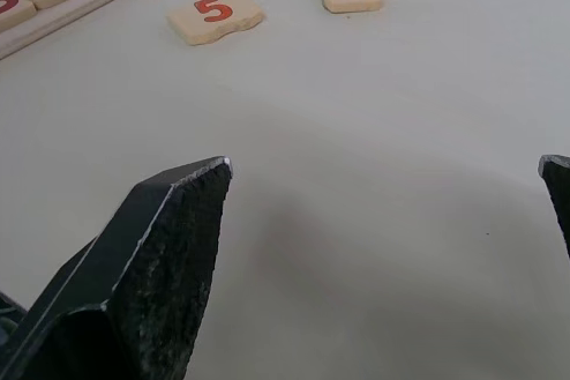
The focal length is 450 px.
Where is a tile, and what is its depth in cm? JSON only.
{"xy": [202, 21], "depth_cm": 19.1}
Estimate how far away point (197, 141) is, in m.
0.14
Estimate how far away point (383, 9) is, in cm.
21.2
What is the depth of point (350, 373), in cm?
9.7
